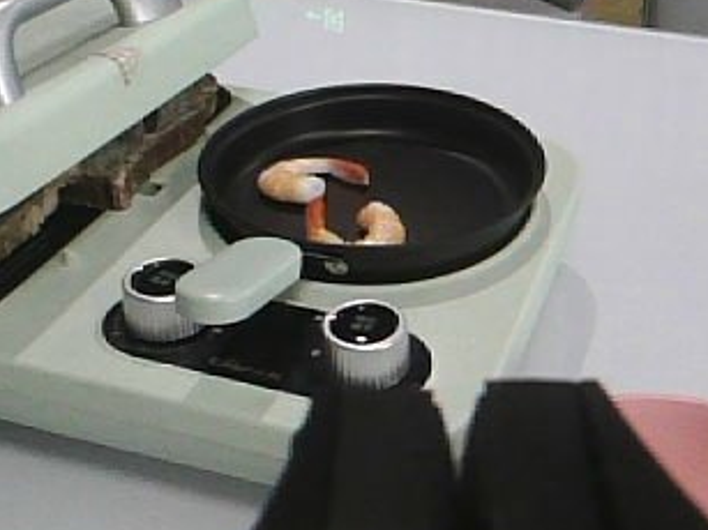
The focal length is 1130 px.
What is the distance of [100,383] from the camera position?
43.4 cm

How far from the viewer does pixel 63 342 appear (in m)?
0.453

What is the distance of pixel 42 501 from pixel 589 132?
0.410m

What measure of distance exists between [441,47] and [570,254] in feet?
0.949

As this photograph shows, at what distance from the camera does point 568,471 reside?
0.324 feet

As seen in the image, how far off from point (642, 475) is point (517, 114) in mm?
663

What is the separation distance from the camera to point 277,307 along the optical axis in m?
0.463

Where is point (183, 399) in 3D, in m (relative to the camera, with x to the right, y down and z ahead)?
(-0.061, 0.048, 0.423)

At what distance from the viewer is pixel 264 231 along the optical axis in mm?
481

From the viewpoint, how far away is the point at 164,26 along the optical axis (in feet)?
1.751

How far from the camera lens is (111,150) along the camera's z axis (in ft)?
1.781

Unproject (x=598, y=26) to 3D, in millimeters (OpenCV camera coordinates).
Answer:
(192, -188, 867)

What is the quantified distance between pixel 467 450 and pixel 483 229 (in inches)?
14.72

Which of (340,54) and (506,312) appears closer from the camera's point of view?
(506,312)

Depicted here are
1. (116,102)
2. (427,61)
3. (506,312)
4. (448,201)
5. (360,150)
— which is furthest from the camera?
(427,61)

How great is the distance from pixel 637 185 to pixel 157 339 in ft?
1.086

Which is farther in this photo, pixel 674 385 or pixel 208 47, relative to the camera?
pixel 208 47

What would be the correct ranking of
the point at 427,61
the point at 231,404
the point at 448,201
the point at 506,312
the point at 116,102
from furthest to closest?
the point at 427,61 > the point at 448,201 > the point at 116,102 > the point at 506,312 > the point at 231,404

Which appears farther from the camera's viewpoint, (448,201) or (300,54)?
(300,54)

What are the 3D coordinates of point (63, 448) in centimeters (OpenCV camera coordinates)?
(-11.9, 7.4, 48.9)

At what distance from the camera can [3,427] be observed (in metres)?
0.499

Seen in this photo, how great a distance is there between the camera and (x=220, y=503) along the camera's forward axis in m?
0.461
